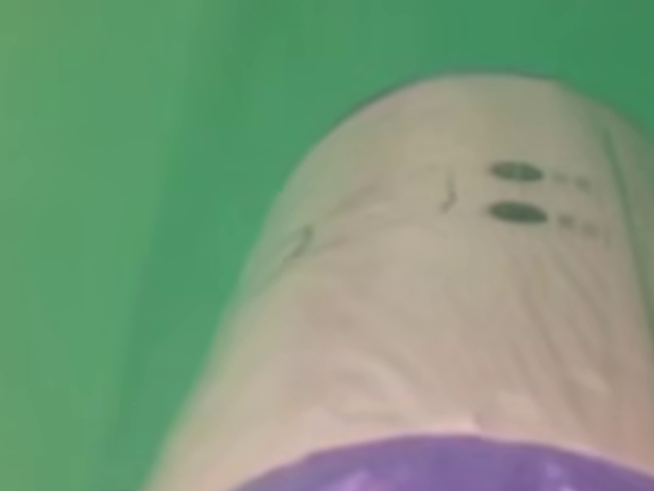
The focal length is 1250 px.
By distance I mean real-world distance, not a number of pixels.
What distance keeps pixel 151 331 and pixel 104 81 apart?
2.64 inches

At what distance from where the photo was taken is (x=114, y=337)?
342 mm

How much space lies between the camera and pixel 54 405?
0.346 m

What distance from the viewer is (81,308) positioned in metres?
0.341

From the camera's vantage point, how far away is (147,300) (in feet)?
1.117

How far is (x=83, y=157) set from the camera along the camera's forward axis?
335mm

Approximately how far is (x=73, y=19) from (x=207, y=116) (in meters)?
0.042

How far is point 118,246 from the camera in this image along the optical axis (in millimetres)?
338

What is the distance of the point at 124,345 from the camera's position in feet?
1.124

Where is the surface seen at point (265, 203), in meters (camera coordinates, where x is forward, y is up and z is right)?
(0.334, 0.011, -0.016)

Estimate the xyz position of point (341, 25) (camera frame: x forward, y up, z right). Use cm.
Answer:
(32.6, 5.7, 0.4)

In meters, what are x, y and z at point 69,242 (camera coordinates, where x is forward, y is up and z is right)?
(0.339, 0.001, -0.068)

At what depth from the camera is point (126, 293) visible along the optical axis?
1.116ft

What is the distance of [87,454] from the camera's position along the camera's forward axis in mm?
347
